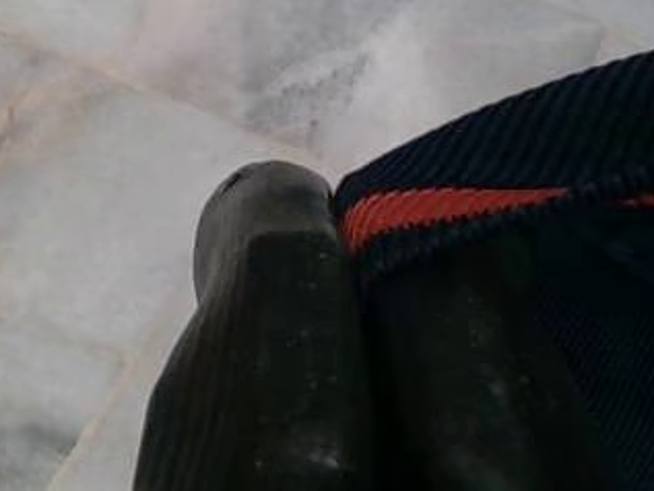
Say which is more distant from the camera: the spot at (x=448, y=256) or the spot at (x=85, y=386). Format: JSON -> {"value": "spot at (x=85, y=386)"}
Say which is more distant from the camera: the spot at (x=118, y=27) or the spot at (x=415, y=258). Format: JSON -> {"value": "spot at (x=118, y=27)"}
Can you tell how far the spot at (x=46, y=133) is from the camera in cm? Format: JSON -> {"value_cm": 71.4}
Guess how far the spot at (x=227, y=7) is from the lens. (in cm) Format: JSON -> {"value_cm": 76.2}
